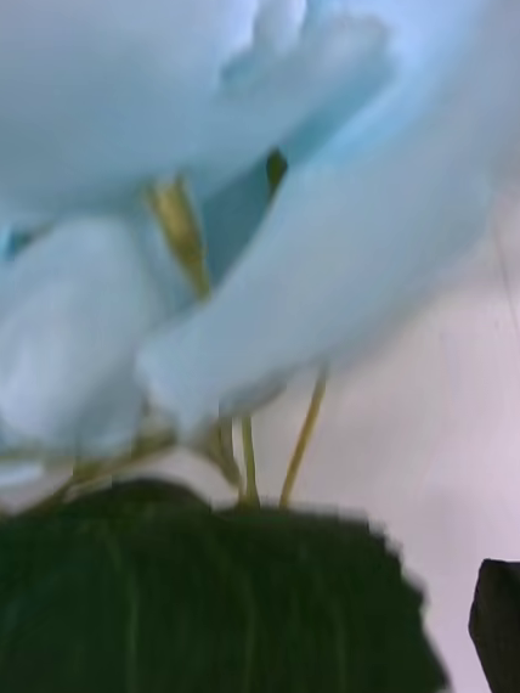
the surface at (x=418, y=422) depth (from camera) - 16.7 centimetres
the surface at (x=459, y=448) to the surface at (x=314, y=387) dist - 6.2 centimetres
the surface at (x=385, y=534) camera distance - 17.5 centimetres
the surface at (x=452, y=360) range from camera - 16.4 centimetres
the surface at (x=382, y=341) camera depth - 15.8 centimetres
sensor-to-surface at (x=314, y=387) distance - 15.7 centimetres
camera-to-surface at (x=459, y=448) distance - 17.3 centimetres
